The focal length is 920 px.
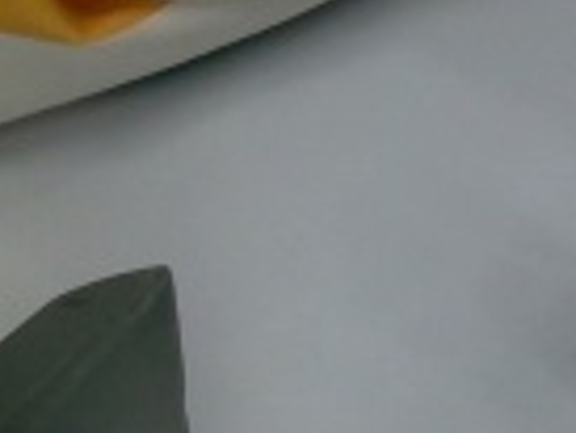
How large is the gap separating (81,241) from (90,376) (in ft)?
0.54

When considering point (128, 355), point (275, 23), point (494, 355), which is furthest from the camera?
point (275, 23)

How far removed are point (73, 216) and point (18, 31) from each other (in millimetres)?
47

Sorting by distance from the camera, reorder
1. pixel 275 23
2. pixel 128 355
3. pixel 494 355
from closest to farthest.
pixel 128 355
pixel 494 355
pixel 275 23

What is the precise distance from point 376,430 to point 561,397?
0.130ft

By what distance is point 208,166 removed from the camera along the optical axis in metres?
0.24

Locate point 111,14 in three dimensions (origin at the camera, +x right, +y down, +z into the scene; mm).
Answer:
(-40, -48, 233)

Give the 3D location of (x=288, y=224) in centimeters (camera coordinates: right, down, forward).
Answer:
(0.1, 0.2, 22.5)

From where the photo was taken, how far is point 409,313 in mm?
203

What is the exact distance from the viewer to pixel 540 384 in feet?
0.60

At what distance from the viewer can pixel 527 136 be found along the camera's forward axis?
215 mm

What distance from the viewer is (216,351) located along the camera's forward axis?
215 mm

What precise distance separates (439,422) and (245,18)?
113mm

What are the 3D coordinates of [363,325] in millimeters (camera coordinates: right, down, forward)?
(17, 25, 205)

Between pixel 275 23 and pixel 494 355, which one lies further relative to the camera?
pixel 275 23

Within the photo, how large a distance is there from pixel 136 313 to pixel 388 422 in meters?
0.11

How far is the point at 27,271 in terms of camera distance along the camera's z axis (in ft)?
0.80

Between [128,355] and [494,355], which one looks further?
[494,355]

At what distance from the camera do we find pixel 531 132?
21.5 centimetres

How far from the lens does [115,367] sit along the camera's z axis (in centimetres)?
8.4

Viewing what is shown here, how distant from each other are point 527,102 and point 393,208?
4.2cm

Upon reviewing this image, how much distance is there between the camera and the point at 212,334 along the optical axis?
21.8 centimetres
